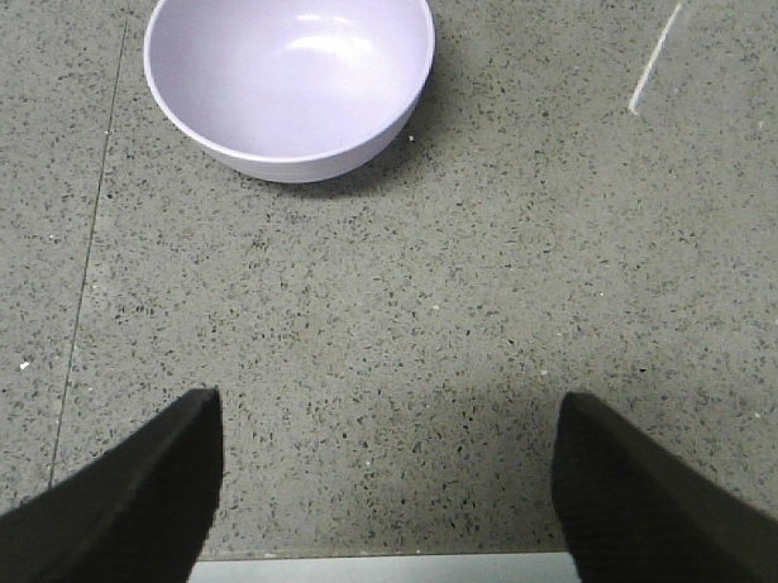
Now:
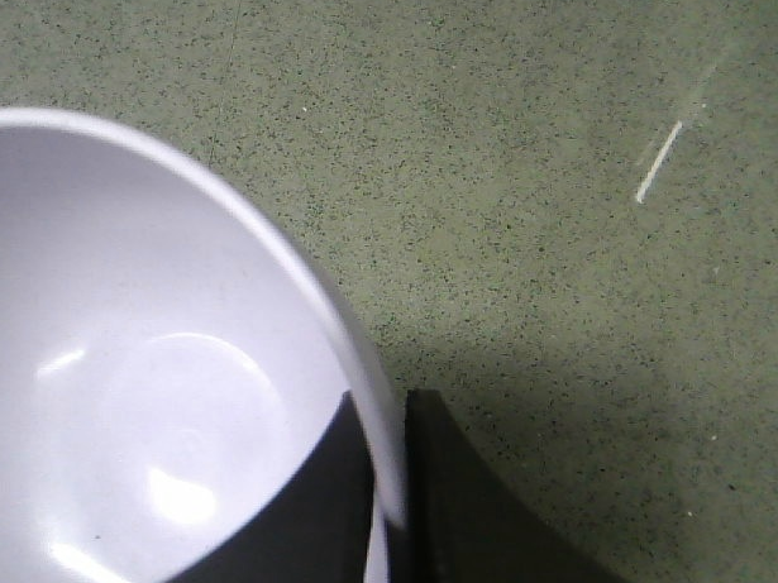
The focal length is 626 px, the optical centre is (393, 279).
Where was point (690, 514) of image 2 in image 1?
[757, 415]
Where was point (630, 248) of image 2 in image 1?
[654, 106]
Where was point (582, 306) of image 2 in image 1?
[601, 178]
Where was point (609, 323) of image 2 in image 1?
[635, 195]
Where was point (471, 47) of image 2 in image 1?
out of view
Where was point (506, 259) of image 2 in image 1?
[502, 130]
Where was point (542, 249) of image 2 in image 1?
[545, 115]
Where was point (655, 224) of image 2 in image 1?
[681, 76]
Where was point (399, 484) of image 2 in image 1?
on the gripper
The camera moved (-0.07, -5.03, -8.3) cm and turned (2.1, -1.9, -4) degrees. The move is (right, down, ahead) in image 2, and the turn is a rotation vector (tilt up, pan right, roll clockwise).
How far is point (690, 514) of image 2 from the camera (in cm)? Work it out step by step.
In image 1: (757, 415)
Lens distortion: small
Without the rotation = (757, 415) rotated by (-2.1, 1.9, 4) degrees = (777, 469)
Disparity in x = 777 − 690 = 87 px
Pixels from centre = 777 − 393 = 384 px
Depth = (focal length × move right − pixels from centre × move ahead) ÷ disparity = (626 × (-0.07) − 384 × (-8.3)) ÷ 87 = (-43.82 − (-3187.2)) ÷ 87 = 3143.38 ÷ 87 = 36.1 cm
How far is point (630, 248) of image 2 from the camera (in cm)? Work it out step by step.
In image 1: (654, 106)
Lens distortion: small
Without the rotation = (654, 106) rotated by (-2.1, 1.9, 4) degrees = (687, 147)
Disparity in y = 147 − 248 = -101 px
Pixels from centre = 147 − 279 = -132 px
Depth = (focal length × move down − pixels from centre × move ahead) ÷ disparity = (626 × (-5.03) − (-132) × (-8.3)) ÷ (-101) = (-3148.78 − 1095.6) ÷ (-101) = -4244.38 ÷ (-101) = 42.0 cm
